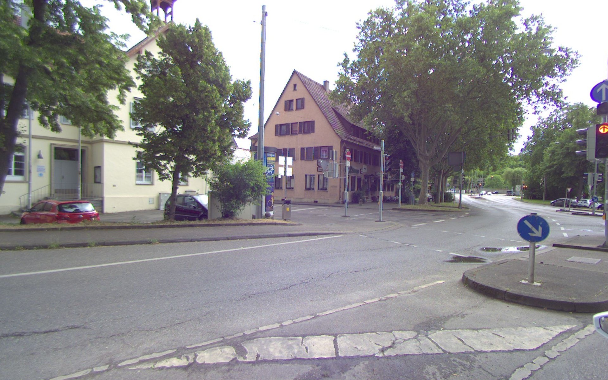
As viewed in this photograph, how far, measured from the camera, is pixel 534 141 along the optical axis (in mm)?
72906

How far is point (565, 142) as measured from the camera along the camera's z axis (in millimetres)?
56859

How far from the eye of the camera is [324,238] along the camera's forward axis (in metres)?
9.46

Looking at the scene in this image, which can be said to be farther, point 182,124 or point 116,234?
point 182,124

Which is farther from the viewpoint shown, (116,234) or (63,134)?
(63,134)

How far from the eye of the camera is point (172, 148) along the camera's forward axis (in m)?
9.85

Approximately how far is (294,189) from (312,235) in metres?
25.4

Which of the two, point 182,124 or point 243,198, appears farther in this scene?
point 243,198

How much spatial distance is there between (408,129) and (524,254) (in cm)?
2348

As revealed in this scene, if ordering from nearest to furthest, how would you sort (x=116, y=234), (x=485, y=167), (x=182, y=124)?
(x=116, y=234), (x=182, y=124), (x=485, y=167)

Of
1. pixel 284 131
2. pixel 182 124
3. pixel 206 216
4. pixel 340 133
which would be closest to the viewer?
pixel 182 124

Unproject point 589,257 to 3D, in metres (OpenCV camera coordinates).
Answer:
(6.45, 1.43, 7.11)

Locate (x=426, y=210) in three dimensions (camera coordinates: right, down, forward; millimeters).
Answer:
(9297, 1346, 24224)

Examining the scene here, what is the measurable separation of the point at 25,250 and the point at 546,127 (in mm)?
89351

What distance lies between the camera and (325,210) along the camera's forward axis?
2266cm

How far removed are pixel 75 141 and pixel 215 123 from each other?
15.8 meters

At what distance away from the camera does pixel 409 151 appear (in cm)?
3817

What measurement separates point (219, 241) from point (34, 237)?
4.30m

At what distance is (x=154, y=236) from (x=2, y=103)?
9.48 m

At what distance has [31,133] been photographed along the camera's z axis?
19.3m

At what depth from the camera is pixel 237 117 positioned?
11.8 meters

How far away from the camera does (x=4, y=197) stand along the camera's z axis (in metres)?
18.6

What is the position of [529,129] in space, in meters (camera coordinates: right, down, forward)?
(56.53, -15.32, 79.09)
